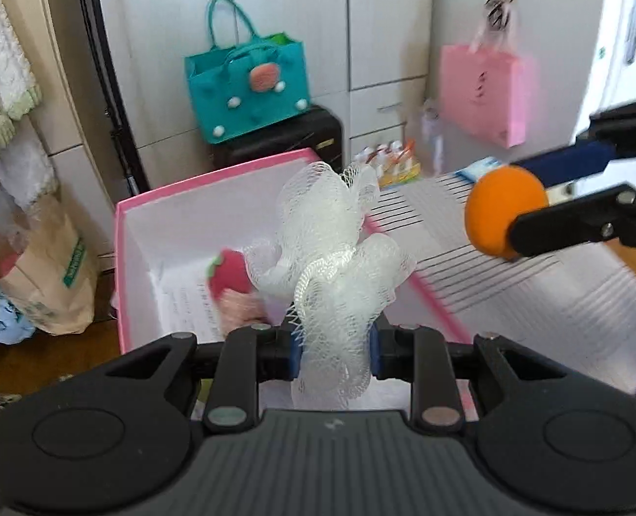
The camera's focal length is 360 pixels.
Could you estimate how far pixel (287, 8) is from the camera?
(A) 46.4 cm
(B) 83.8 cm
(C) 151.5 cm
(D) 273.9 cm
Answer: B
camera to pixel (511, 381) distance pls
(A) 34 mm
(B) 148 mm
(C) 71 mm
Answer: C
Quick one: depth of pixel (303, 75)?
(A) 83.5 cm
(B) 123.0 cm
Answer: A
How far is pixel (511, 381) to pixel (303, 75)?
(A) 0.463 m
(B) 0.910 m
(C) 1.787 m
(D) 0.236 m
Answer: B
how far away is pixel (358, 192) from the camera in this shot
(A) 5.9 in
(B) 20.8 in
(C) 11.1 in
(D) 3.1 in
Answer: A
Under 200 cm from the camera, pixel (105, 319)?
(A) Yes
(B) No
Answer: A
